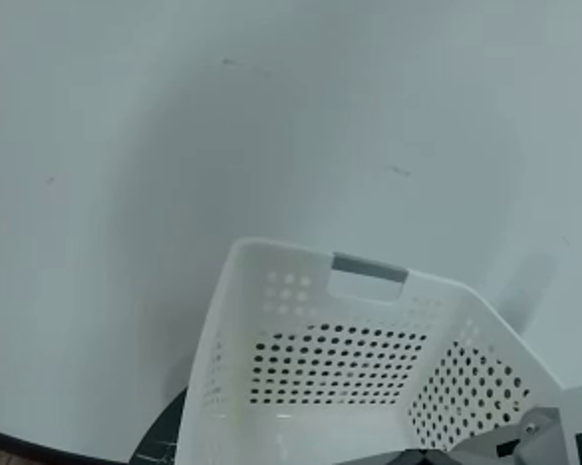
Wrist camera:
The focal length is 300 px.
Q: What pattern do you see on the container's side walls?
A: Rows of small round holes
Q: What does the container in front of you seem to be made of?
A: Plastic
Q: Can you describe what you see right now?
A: I see a white basket with a grey-trimmed handle opening, sitting on a pale surface with a few small marks, and part of a gripper at the lower right.
Q: How much more distant than the point at (330, 392) is the point at (477, 201)? Reply in plain English.
A: Measured from the camera, the point at (477, 201) sits behind the point at (330, 392) by 0.140 m.
Q: For this image, determine the depth of the point at (581, 42). Reply in plain English.
A: Looking through the camera, the point at (581, 42) is about 0.350 m away.
Q: How far into the scene is the point at (314, 155), counting from the camera? Reply in plain English.
A: The estimated depth of the point at (314, 155) from the camera is 0.471 m.
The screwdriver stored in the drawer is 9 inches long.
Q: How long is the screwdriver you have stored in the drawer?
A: 9 inches
